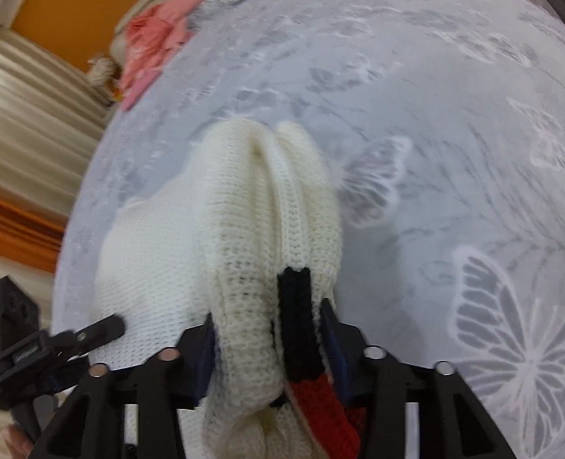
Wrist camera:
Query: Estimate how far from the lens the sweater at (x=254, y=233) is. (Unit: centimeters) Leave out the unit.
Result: 11.5
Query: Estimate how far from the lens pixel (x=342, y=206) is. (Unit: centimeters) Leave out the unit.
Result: 16.9
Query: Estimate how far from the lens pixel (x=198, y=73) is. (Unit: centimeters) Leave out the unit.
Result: 47.8
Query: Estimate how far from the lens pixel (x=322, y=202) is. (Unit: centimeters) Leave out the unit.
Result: 13.6
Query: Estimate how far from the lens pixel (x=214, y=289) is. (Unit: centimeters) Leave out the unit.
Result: 9.9
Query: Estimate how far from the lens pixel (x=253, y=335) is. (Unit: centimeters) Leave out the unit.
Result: 9.5
